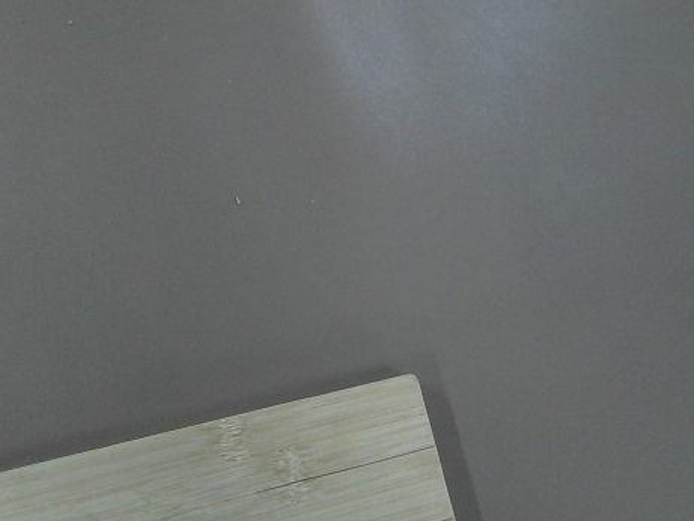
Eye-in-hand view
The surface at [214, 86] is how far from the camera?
14.6in
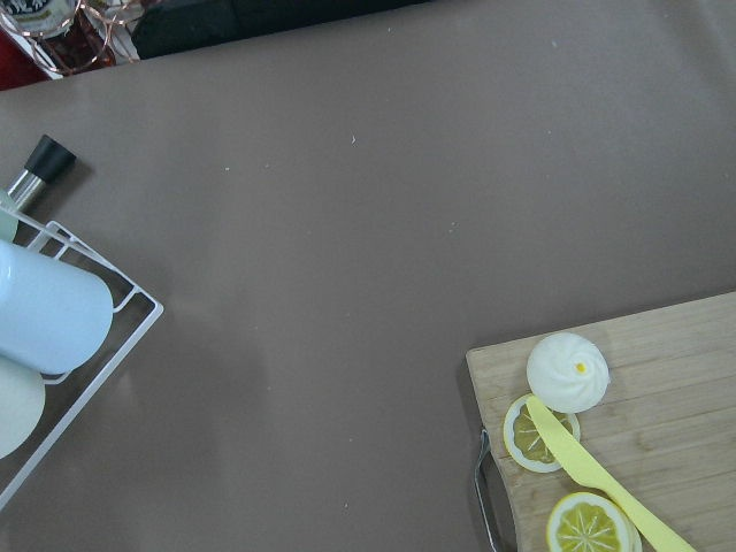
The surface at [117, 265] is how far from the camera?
18.7in
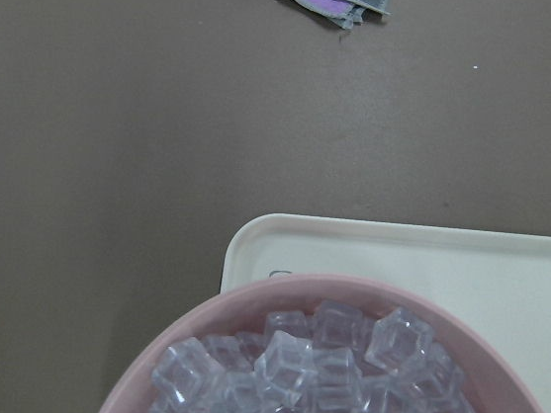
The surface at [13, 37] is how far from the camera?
14.7in
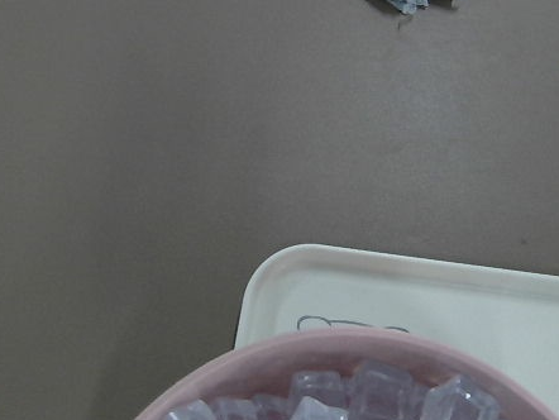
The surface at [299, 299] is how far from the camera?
12.4in
